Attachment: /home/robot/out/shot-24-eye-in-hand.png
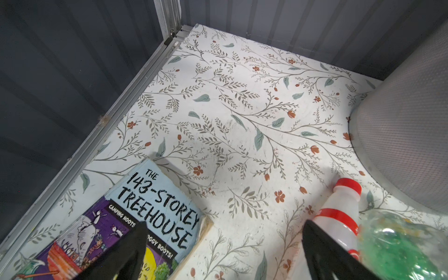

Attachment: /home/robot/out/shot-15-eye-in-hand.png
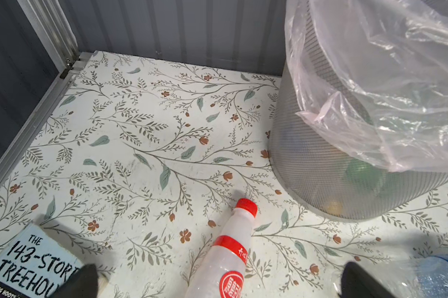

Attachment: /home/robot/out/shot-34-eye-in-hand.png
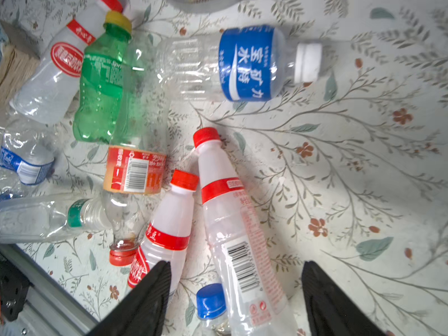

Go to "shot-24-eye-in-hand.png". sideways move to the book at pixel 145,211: Left 9.4 centimetres
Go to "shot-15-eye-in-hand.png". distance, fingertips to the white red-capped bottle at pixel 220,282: 19.3 centimetres
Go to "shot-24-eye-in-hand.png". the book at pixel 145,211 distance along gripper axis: 7.4 centimetres
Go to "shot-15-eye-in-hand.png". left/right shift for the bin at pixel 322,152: Right 11.4 centimetres
